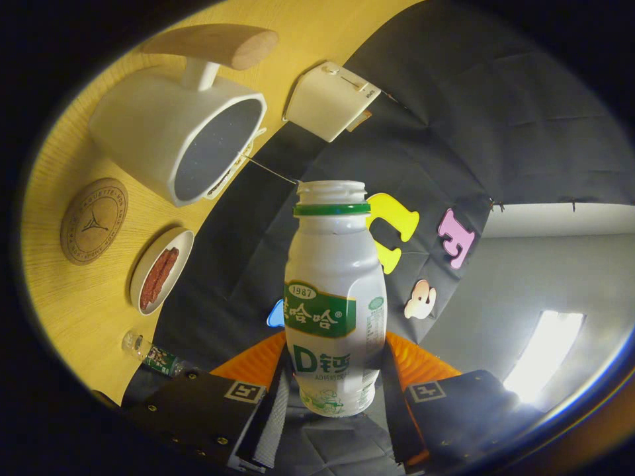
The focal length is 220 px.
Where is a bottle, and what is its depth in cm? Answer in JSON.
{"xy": [335, 289], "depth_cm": 9.1}
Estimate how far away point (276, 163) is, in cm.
76.2
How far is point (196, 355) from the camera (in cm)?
66.1
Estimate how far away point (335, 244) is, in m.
0.10
